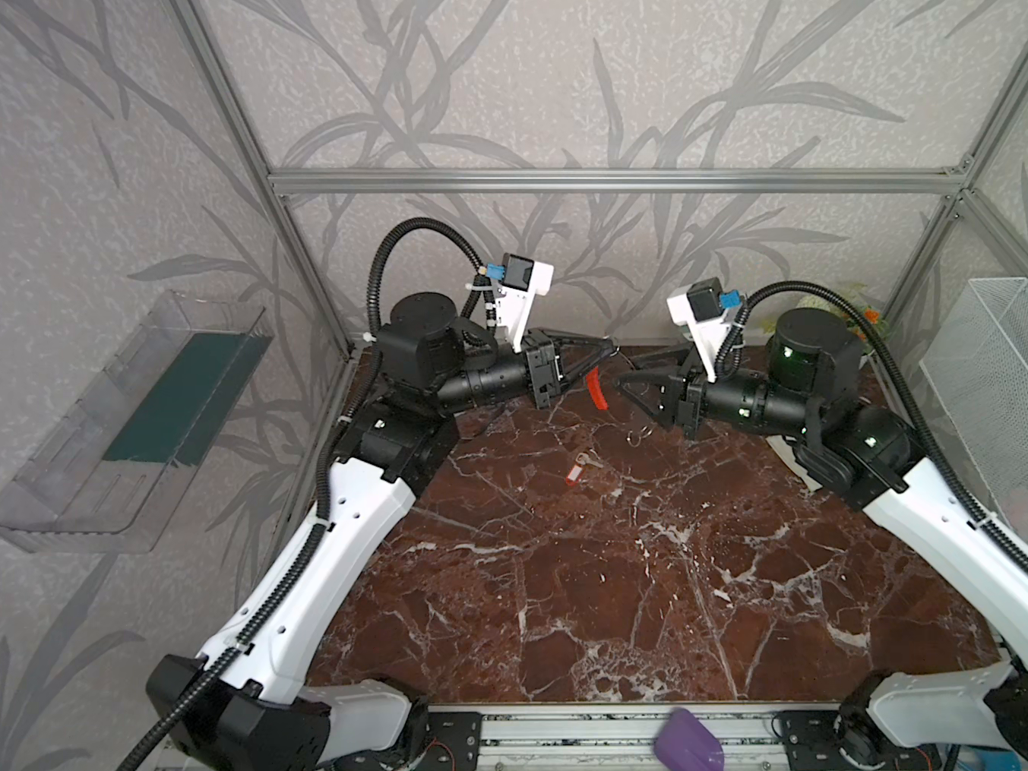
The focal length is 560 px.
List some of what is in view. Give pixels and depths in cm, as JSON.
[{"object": "key with red tag", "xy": [582, 460], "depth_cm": 105.0}, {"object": "purple pink toy shovel", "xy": [685, 748], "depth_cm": 73.6}]
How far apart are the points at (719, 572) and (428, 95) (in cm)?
89.5
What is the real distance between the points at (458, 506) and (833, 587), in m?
0.638
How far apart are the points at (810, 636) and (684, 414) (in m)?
0.527
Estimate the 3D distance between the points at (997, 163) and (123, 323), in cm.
130.8
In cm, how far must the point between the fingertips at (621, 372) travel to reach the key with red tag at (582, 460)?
46.8
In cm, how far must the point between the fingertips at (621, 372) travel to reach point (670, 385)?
8.0
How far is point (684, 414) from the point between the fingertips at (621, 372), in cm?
10.0
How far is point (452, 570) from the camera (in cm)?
91.5
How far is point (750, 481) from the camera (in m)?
1.022
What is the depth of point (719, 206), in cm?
104.0
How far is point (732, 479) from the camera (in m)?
1.027
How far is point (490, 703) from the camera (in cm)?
78.8
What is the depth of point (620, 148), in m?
0.953
